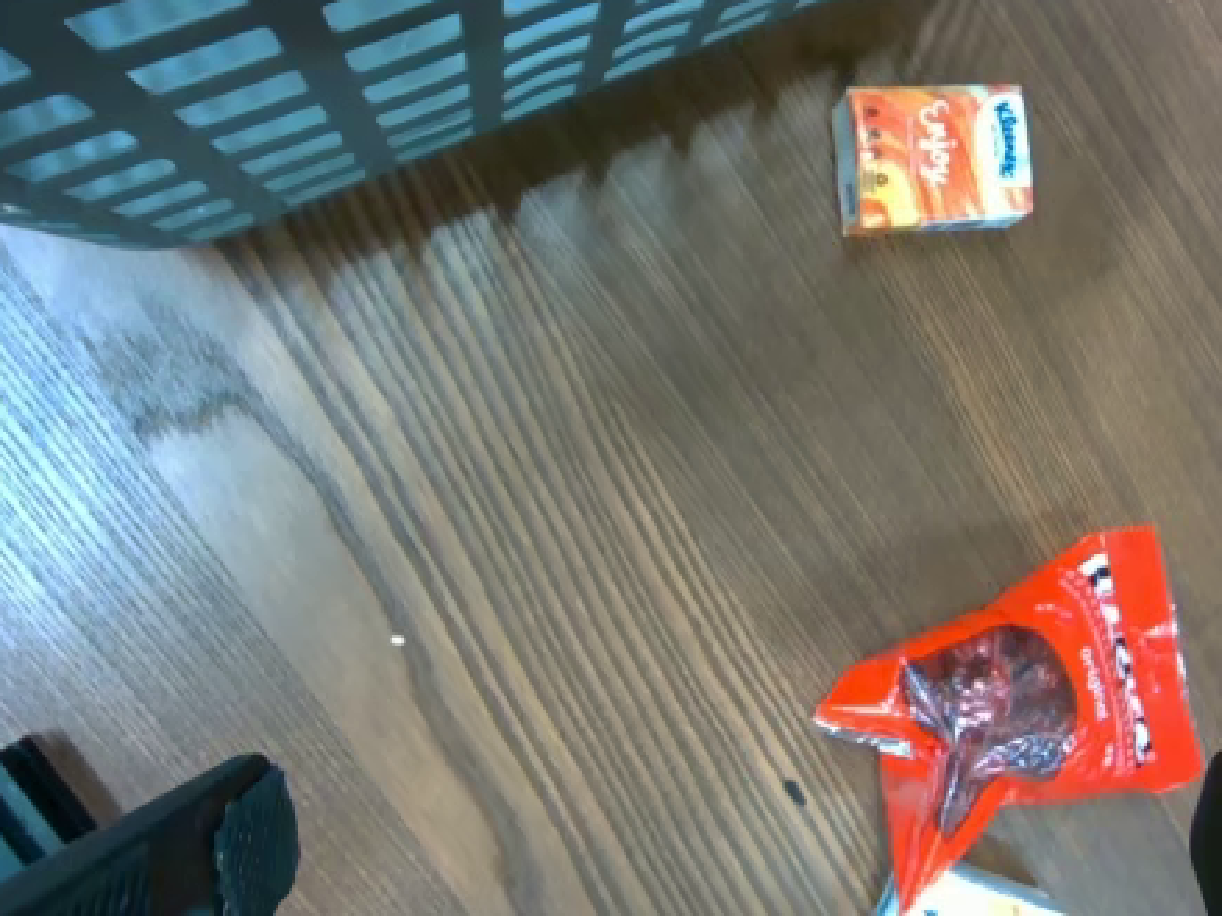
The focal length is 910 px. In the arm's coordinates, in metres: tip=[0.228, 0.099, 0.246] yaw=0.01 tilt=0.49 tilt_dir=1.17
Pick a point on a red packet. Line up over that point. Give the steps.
Red packet: at (1036, 689)
Where the gripper would land: (596, 566)
Offset right in the picture ≈ 0.165 m
Offset up in the picture ≈ -0.045 m
Picture right, in the arm's axes = (cos(yaw), sin(yaw)) = (cos(0.01), sin(0.01)) = (1.000, 0.010)
Picture up, in the arm's axes = (-sin(yaw), cos(yaw)) = (-0.010, 1.000)
Move = offset right * picture right + offset up * picture up = 0.165 * (1.000, 0.010) + (-0.045) * (-0.010, 1.000) = (0.165, -0.043) m
Target = tip + move = (0.228, 0.099) + (0.165, -0.043) = (0.393, 0.056) m
Length of the move = sqrt(0.165^2 + (-0.043)^2) = 0.171 m
Lined up already (within 0.02 m)? 0.171 >= 0.02, so no
